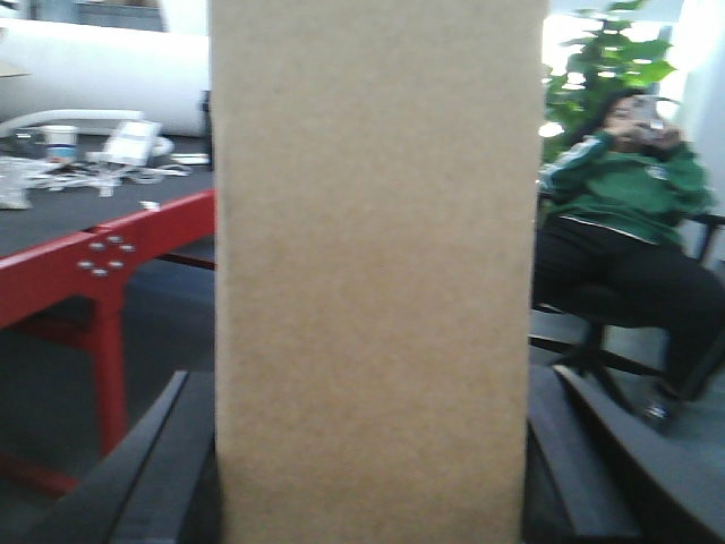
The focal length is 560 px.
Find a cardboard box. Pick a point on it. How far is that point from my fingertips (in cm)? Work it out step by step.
Where the fingertips would meet: at (362, 392), depth ≈ 12.0 cm
Cardboard box: at (374, 227), depth ≈ 8.9 cm
Forward = object depth - fingertip depth = 8.9 - 12.0 = -3.1 cm
Right of the fingertips ≈ 0.2 cm
Down from the fingertips ≈ -3.4 cm
Straight-line distance = sqrt(forward^2 + right^2 + down^2) = sqrt((-3.1)^2 + 0.2^2 + (-3.4)^2) = 4.6 cm
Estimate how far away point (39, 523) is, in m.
0.070
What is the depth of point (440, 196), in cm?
8.8
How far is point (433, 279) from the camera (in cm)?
9.0
